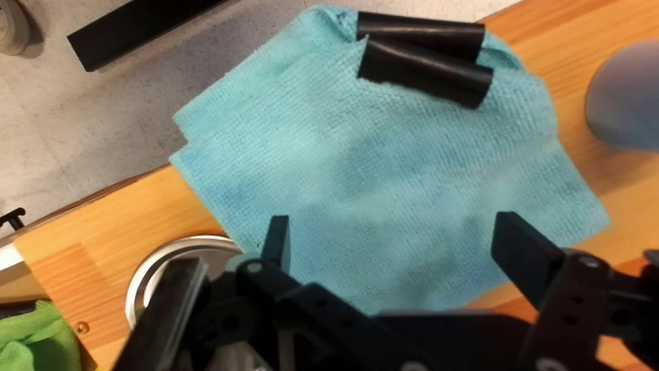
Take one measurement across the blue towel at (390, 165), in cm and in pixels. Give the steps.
Physical span ≈ 16.3 cm
Edge pixels: (283, 30), (489, 289)
Span in the image = √((489 − 283)² + (289 − 30)²) = 331 px
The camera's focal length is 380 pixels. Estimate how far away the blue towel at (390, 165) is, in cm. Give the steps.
Depth = focal length × physical span ÷ span in the image = 380 × 16.3 ÷ 331 = 18.7 cm
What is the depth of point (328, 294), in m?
0.09
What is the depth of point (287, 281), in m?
0.11
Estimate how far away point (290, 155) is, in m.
0.18
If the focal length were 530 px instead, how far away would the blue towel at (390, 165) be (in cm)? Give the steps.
Depth = focal length × physical span ÷ span in the image = 530 × 16.3 ÷ 331 = 26.1 cm
